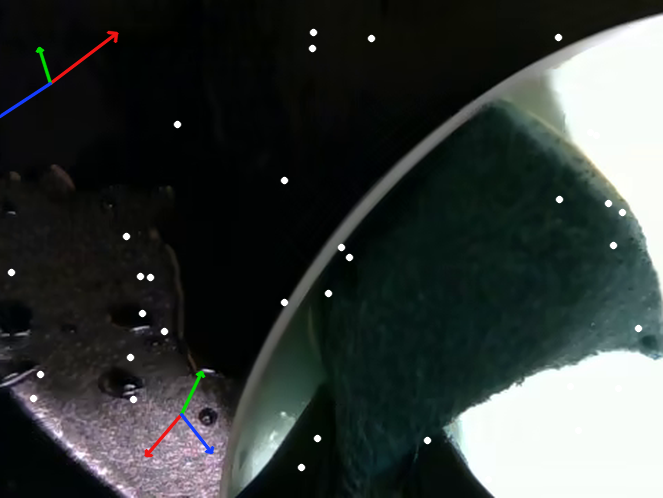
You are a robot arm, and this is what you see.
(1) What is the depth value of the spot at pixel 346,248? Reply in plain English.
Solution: 8.7 centimetres or so.
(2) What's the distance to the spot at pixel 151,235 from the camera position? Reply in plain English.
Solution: Estimated at 7.7 centimetres.
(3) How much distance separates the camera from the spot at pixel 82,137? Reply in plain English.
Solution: Its depth is about 6.9 centimetres.
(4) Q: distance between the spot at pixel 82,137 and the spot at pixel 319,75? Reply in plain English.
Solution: Best guess: 3.8 centimetres.
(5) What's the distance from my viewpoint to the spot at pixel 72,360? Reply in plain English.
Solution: Roughly 8.2 centimetres.
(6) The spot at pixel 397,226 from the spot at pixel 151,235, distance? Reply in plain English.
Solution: I get 4.3 centimetres.
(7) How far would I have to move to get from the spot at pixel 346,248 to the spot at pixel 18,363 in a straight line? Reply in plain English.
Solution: Looks like 6.0 centimetres.
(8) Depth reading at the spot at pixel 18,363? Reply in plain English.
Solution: 8.0 centimetres from the camera.
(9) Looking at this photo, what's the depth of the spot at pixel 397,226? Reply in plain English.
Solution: Maybe 8.4 centimetres.
